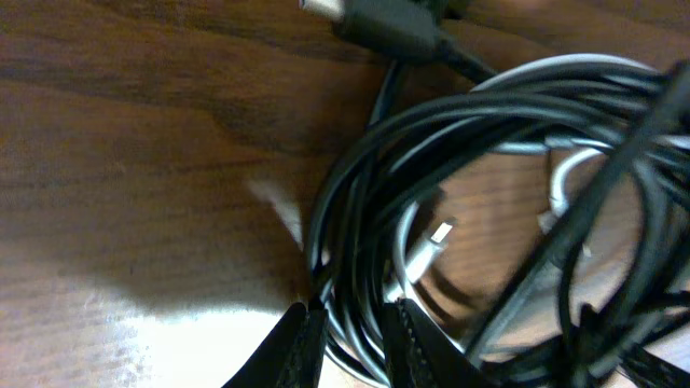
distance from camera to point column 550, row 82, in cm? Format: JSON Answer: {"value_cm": 8.4}
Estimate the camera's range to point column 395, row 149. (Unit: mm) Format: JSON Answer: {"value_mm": 86}
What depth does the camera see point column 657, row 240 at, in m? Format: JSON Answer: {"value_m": 0.108}
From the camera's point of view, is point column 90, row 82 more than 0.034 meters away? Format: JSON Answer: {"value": true}
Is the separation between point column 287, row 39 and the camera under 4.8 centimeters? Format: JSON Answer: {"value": false}
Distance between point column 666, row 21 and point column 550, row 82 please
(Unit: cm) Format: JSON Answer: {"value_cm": 5.9}
